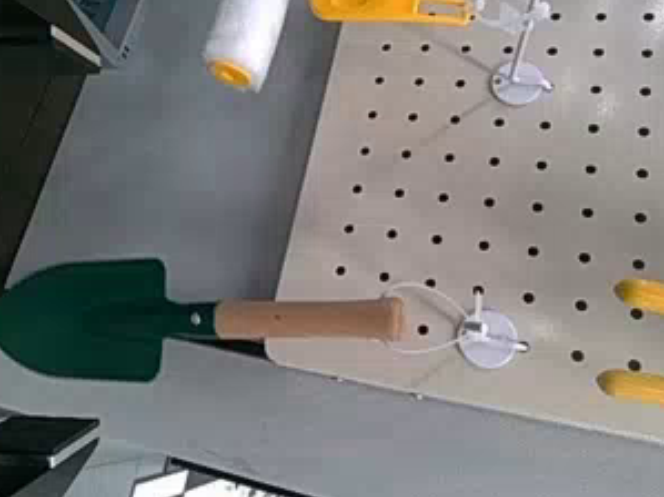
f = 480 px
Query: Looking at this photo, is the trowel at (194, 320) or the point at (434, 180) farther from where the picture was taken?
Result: point at (434, 180)
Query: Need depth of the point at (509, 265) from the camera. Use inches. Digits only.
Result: 11.5
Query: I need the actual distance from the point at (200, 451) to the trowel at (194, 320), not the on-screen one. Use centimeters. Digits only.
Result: 14.7
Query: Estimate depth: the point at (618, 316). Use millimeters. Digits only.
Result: 270
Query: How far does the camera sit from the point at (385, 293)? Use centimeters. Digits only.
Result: 30.3
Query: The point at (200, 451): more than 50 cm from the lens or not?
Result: No
